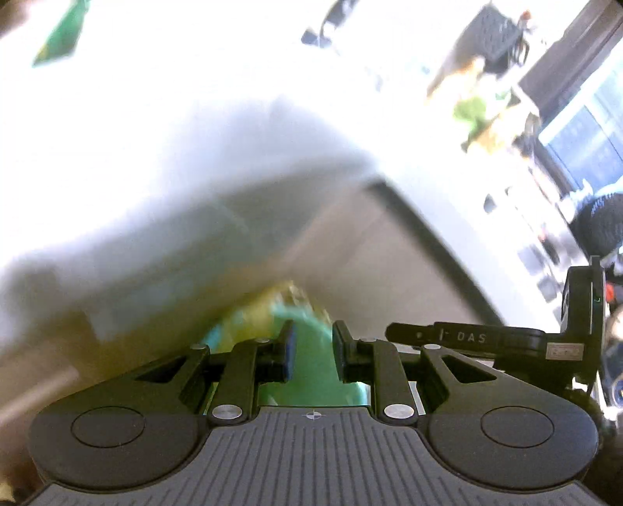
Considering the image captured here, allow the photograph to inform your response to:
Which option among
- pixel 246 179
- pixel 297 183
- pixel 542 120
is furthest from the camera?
pixel 542 120

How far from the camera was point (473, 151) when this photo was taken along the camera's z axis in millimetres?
630

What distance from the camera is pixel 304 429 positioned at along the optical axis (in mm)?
55

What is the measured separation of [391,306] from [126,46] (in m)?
0.49

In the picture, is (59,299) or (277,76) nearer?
(59,299)

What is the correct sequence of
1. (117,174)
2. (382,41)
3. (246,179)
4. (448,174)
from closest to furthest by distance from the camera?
1. (117,174)
2. (246,179)
3. (448,174)
4. (382,41)

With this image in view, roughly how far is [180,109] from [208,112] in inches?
0.82

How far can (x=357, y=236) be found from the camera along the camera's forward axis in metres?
0.44

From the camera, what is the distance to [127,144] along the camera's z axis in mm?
128

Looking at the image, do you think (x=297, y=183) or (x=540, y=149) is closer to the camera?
(x=297, y=183)

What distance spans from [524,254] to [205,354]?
89.9cm

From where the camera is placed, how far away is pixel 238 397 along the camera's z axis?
6.6cm

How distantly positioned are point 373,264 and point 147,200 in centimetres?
37.0

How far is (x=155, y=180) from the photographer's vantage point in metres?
0.13

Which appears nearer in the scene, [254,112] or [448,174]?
[254,112]

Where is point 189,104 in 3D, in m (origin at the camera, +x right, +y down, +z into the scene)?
(-0.086, -0.109, 0.175)

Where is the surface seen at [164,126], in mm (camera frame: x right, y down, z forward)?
(-89, -80, 151)

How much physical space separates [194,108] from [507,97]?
0.79 meters

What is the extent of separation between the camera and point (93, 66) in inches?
5.79

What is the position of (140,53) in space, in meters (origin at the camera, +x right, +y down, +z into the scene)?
(-0.159, -0.191, 0.189)

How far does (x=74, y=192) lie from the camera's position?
3.84 inches

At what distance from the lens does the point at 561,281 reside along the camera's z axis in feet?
2.15

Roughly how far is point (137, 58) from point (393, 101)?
0.44m
